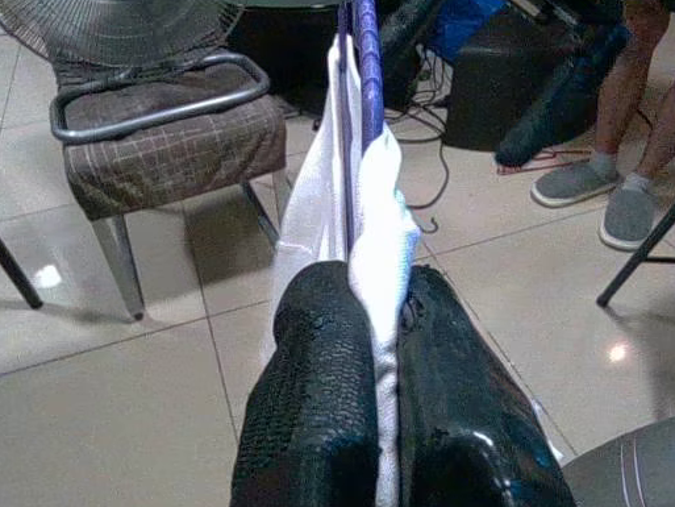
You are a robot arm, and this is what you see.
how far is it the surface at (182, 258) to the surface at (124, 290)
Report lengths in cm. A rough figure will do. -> 23 cm
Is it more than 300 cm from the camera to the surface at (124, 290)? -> no
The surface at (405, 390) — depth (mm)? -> 65 mm
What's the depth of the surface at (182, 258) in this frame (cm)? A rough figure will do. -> 129 cm
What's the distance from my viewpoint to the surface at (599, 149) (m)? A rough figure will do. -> 1.40 m
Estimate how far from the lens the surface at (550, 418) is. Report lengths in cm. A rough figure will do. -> 99 cm
